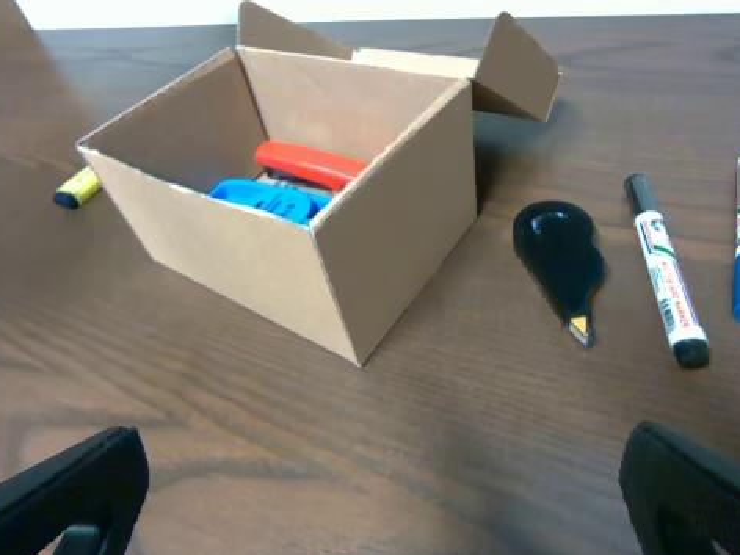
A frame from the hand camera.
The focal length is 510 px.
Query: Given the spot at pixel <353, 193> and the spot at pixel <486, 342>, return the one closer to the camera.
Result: the spot at pixel <353, 193>
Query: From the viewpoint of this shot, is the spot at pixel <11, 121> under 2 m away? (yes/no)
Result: yes
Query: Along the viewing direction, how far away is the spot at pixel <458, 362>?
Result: 0.264 m
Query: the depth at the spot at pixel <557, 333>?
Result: 0.265 m
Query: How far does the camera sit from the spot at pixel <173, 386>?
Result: 0.289 m
